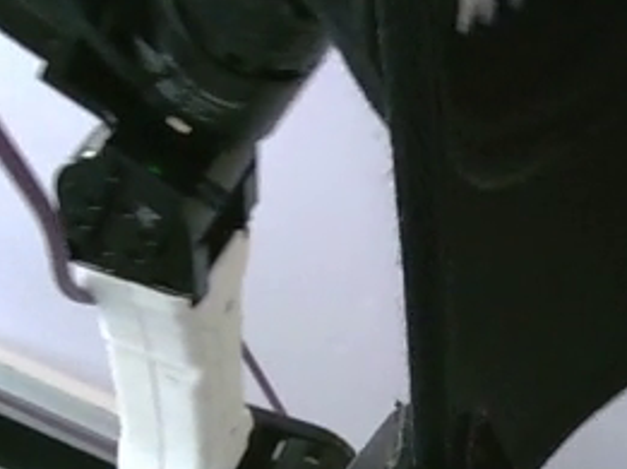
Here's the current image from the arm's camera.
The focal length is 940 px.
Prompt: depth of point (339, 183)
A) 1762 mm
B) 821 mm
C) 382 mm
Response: B)

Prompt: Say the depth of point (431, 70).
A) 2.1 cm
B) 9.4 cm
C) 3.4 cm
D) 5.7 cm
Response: B)

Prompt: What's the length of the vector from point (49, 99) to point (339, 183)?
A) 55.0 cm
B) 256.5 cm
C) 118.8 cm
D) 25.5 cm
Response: D)

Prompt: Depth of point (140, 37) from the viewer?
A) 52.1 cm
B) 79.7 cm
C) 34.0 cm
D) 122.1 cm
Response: C)

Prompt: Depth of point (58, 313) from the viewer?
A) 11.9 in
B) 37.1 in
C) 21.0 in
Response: B)

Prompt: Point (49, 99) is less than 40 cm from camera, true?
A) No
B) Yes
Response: A)

